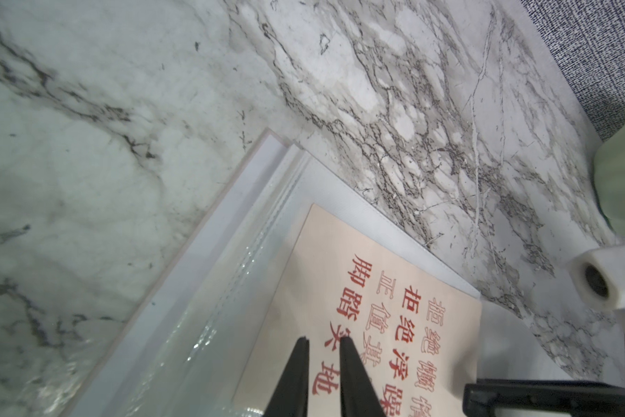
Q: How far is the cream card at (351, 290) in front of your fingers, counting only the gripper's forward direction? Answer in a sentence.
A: The forward distance from the fingertips along the tool axis to the cream card at (351, 290) is 3.6 cm.
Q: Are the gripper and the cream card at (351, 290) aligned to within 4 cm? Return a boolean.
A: true
